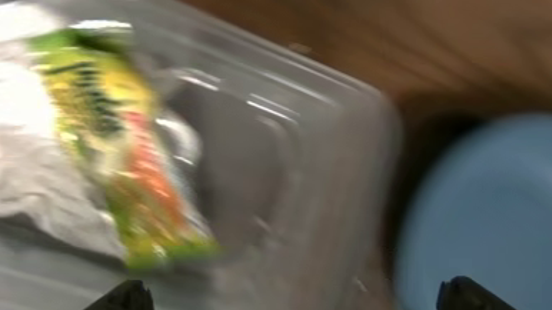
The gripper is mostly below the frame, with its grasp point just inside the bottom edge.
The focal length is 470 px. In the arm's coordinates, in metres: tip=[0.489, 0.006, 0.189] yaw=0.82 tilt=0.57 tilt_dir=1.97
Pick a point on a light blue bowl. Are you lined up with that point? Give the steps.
Light blue bowl: pixel (538, 217)
Spot straight below the gripper: (209, 212)
Error right in the image ≈ 0.236 m
Error up in the image ≈ -0.007 m
Image right, in the arm's axes = (cos(yaw), sin(yaw)) = (cos(0.82), sin(0.82)) = (0.682, 0.731)
Image up, in the arm's axes = (-sin(yaw), cos(yaw)) = (-0.731, 0.682)
Move = error right × image right + error up × image up = 0.236 × (0.682, 0.731) + (-0.007) × (-0.731, 0.682) = (0.166, 0.168) m
Target = tip + move = (0.489, 0.006) + (0.166, 0.168) = (0.655, 0.174) m
Distance to move = √(0.166² + 0.168²) = 0.236 m
Lined up (within 0.02 m)? 0.236 ≥ 0.02, so no
